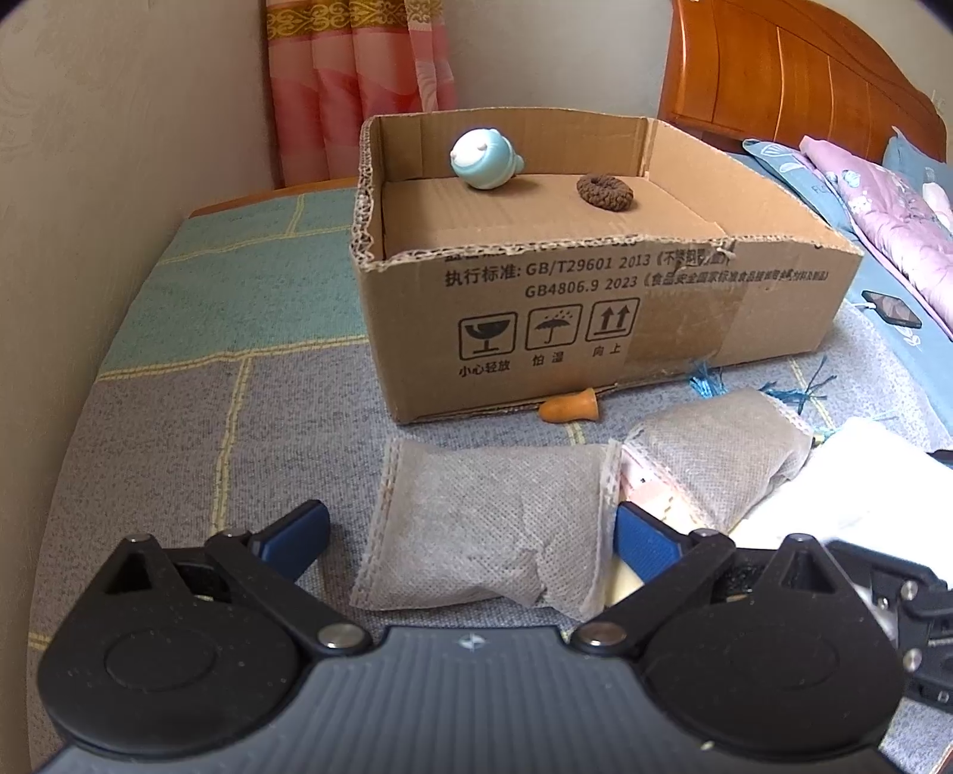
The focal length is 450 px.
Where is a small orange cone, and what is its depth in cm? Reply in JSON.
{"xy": [569, 406], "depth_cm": 17.7}
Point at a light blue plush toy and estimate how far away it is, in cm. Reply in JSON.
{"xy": [483, 159], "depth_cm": 27.9}
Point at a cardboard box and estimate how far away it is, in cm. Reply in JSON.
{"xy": [596, 316], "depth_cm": 15.5}
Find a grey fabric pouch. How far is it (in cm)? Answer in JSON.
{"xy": [489, 530], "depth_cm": 13.6}
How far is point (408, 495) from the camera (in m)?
0.149
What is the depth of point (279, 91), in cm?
54.1
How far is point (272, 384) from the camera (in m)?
0.195
